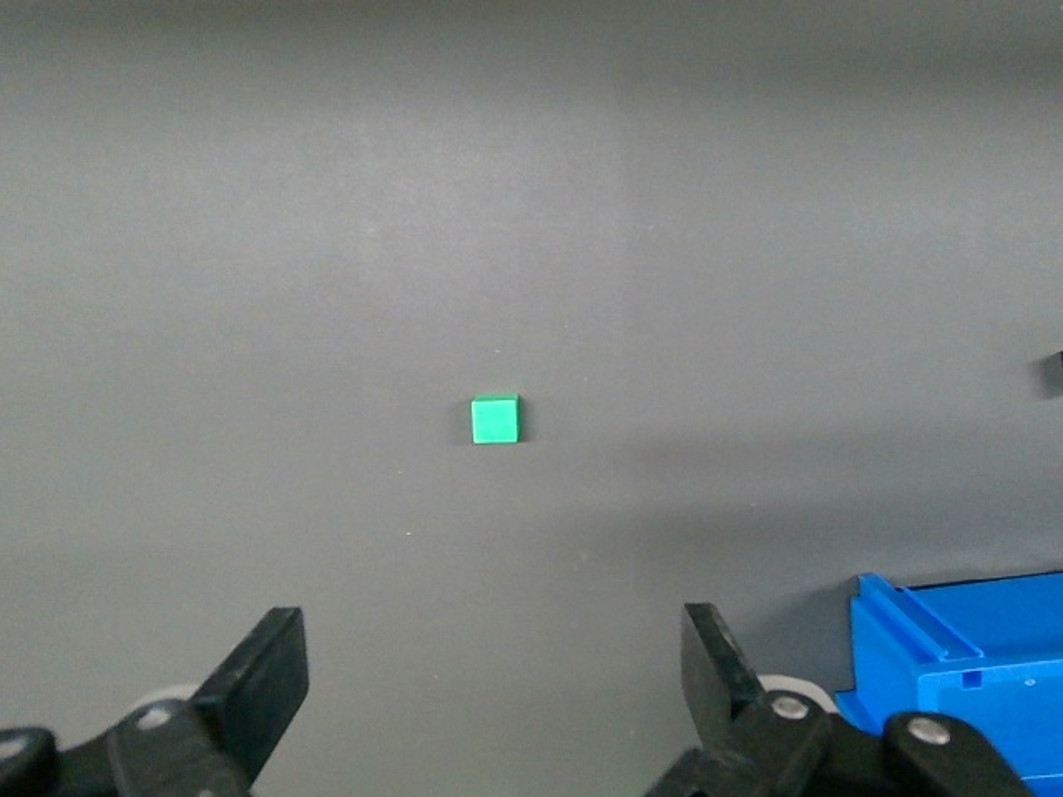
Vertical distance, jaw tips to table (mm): 404
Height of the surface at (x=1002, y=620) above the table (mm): 76
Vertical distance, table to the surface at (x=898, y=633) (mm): 82
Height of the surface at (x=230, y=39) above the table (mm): 0
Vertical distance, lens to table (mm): 555
